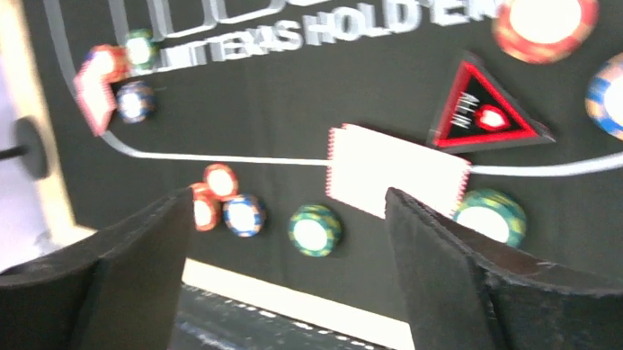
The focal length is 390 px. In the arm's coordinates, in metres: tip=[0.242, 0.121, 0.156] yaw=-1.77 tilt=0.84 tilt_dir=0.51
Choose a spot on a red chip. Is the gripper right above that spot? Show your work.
Red chip: pixel (546, 22)
Where the gripper would land: (417, 150)
Offset right in the image: about 0.067 m
Offset up in the image: about 0.079 m
Image right, in the arm's axes = (cos(yaw), sin(yaw)) = (cos(-1.77), sin(-1.77)) = (-0.198, -0.980)
Image up, in the arm's axes = (-sin(yaw), cos(yaw)) = (0.980, -0.198)
Move = offset right * image right + offset up * image up = 0.067 * (-0.198, -0.980) + 0.079 * (0.980, -0.198) = (0.064, -0.081) m
New position = tip + move = (0.242, 0.121) + (0.064, -0.081) = (0.306, 0.040) m
Length of the move = sqrt(0.064^2 + (-0.081)^2) = 0.103 m
Lined up (within 0.02 m)? 0.103 >= 0.02, so no
